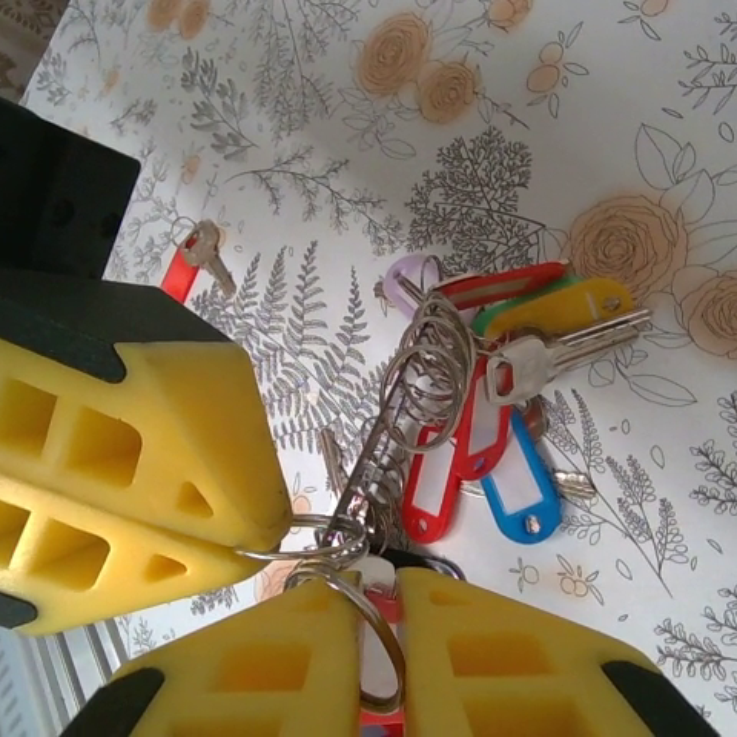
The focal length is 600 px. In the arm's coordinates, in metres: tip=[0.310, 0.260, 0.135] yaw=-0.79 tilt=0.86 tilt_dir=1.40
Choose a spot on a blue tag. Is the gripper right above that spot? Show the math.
Blue tag: pixel (515, 495)
Going straight down, the gripper lands at: (590, 546)
Error right in the picture: about -0.022 m
Error up in the picture: about 0.018 m
Picture right, in the arm's axes = (cos(yaw), sin(yaw)) = (cos(-0.79), sin(-0.79)) = (0.704, -0.710)
Picture up, in the arm's axes = (-sin(yaw), cos(yaw)) = (0.710, 0.704)
Move = error right * picture right + error up * picture up = -0.022 * (0.704, -0.710) + 0.018 * (0.710, 0.704) = (-0.003, 0.028) m
Goal = tip + move = (0.310, 0.260) + (-0.003, 0.028) = (0.307, 0.288) m
Length of the move = sqrt((-0.003)^2 + 0.028^2) = 0.028 m
Lined up (within 0.02 m)? 0.028 >= 0.02, so no
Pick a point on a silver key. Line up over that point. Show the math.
Silver key: pixel (562, 355)
Going straight down, the gripper lands at: (590, 546)
Error right in the picture: about 0.003 m
Error up in the picture: about 0.059 m
Picture right, in the arm's axes = (cos(yaw), sin(yaw)) = (cos(-0.79), sin(-0.79)) = (0.704, -0.710)
Picture up, in the arm's axes = (-sin(yaw), cos(yaw)) = (0.710, 0.704)
Move = error right * picture right + error up * picture up = 0.003 * (0.704, -0.710) + 0.059 * (0.710, 0.704) = (0.044, 0.039) m
Goal = tip + move = (0.310, 0.260) + (0.044, 0.039) = (0.354, 0.299) m
Length of the move = sqrt(0.044^2 + 0.039^2) = 0.059 m
Lined up before moving (within 0.02 m)? 0.059 >= 0.02, so no
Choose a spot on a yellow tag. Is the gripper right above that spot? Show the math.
Yellow tag: pixel (553, 306)
Going straight down, the gripper lands at: (590, 546)
Error right in the picture: about 0.001 m
Error up in the picture: about 0.075 m
Picture right, in the arm's axes = (cos(yaw), sin(yaw)) = (cos(-0.79), sin(-0.79)) = (0.704, -0.710)
Picture up, in the arm's axes = (-sin(yaw), cos(yaw)) = (0.710, 0.704)
Move = error right * picture right + error up * picture up = 0.001 * (0.704, -0.710) + 0.075 * (0.710, 0.704) = (0.054, 0.052) m
Goal = tip + move = (0.310, 0.260) + (0.054, 0.052) = (0.364, 0.312) m
Length of the move = sqrt(0.054^2 + 0.052^2) = 0.075 m
Lined up (within 0.02 m)? 0.075 >= 0.02, so no
